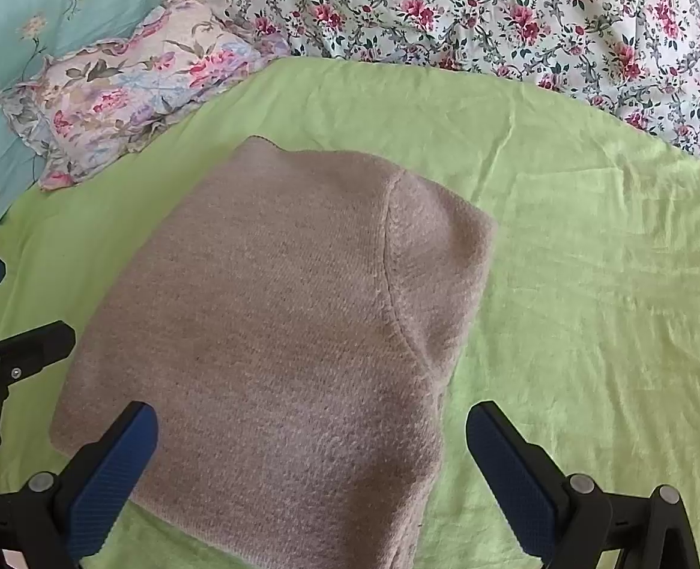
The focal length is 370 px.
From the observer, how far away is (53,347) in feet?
0.31

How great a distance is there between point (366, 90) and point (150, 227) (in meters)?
0.33

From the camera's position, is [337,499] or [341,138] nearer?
[337,499]

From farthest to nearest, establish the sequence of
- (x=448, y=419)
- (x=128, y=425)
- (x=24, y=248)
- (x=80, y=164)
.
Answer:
(x=80, y=164) → (x=24, y=248) → (x=448, y=419) → (x=128, y=425)

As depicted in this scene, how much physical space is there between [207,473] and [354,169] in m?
0.23

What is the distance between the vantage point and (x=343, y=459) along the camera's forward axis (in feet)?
0.53

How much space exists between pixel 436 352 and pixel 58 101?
629mm

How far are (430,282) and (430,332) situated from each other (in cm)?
3.4

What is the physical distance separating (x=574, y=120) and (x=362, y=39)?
0.34 m

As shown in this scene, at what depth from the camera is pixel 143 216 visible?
37.9 cm

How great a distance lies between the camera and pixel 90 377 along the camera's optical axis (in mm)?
183

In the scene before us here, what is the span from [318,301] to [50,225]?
430 mm

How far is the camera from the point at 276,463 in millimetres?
162

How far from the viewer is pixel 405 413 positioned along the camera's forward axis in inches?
6.47

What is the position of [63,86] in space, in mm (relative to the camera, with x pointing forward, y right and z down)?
(389, -438, -323)

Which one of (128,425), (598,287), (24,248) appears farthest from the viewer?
(24,248)

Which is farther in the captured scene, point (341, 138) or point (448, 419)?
point (341, 138)

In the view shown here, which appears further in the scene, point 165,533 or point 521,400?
point 521,400

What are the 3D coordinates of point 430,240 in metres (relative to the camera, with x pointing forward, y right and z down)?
(0.234, 0.052, -0.028)

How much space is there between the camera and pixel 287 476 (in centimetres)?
15.8

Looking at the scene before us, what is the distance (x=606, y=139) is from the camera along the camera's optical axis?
0.36 m

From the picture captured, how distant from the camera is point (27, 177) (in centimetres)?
40.5

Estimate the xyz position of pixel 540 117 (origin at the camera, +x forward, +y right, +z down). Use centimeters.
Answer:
(38.6, 24.2, -20.8)
